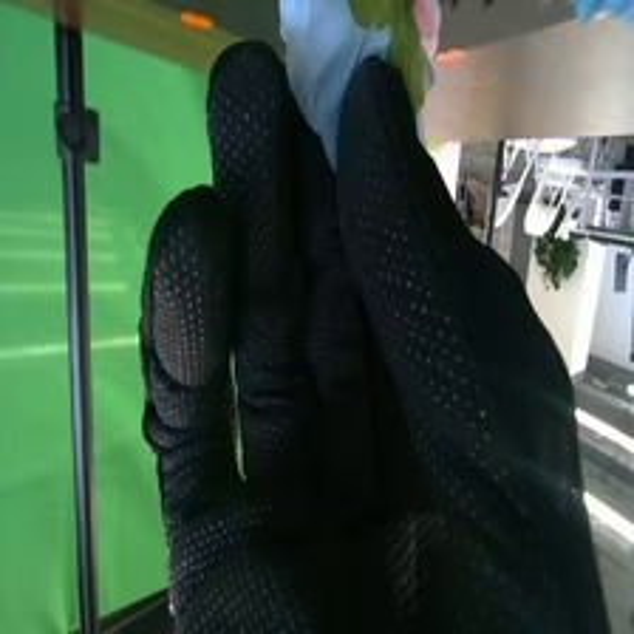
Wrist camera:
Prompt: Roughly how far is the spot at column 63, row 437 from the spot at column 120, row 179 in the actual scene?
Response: It comes to 49.1cm.

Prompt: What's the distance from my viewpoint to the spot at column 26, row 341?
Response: It's 92.4cm away.

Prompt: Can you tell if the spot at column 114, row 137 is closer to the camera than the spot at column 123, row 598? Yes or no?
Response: yes

